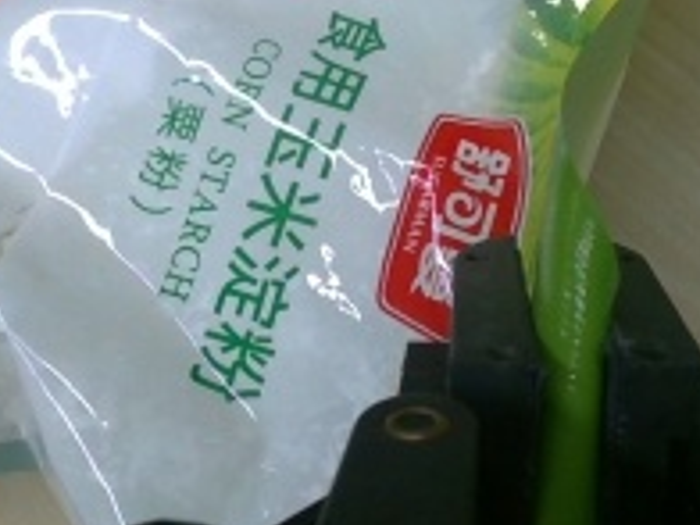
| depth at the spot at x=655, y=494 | 73 millimeters |
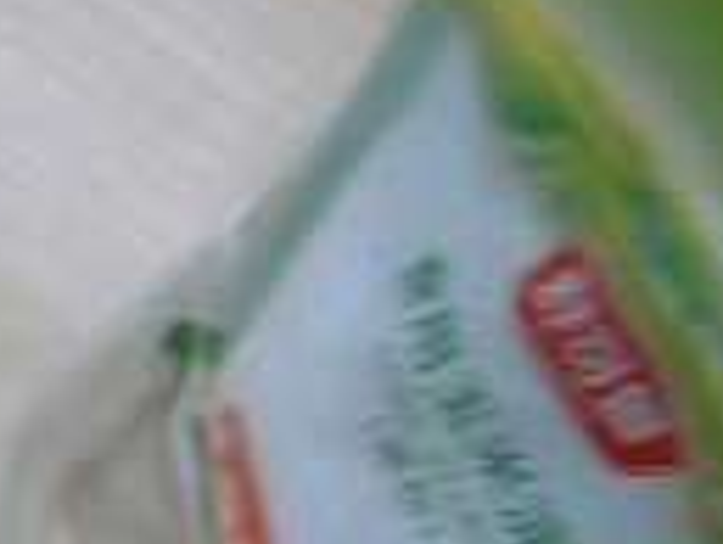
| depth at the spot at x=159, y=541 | 313 millimeters |
